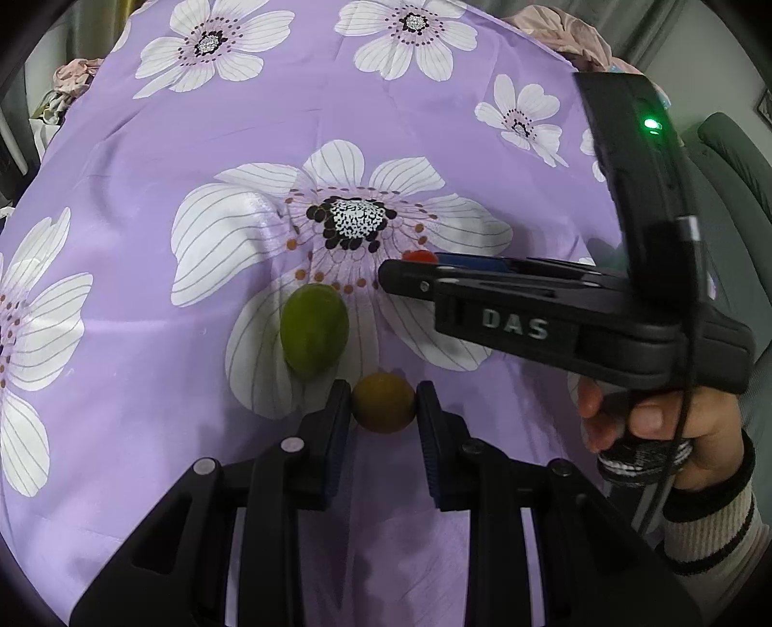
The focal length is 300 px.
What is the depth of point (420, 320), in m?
0.173
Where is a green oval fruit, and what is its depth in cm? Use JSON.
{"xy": [314, 335], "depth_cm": 12.2}
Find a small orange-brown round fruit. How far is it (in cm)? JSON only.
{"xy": [382, 402], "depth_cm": 10.9}
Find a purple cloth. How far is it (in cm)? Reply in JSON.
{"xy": [241, 120], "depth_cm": 22.5}
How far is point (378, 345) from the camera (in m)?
0.159
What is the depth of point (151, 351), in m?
0.110
